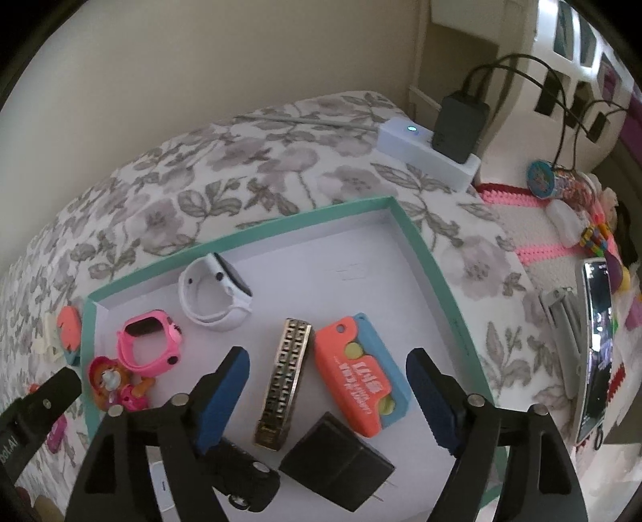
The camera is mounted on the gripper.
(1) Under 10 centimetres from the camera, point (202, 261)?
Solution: No
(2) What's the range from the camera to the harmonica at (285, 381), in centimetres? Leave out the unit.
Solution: 13.0
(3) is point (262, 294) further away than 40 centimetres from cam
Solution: No
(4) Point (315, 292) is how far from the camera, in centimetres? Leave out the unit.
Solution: 17.5
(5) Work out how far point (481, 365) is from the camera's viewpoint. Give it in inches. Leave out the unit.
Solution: 4.7
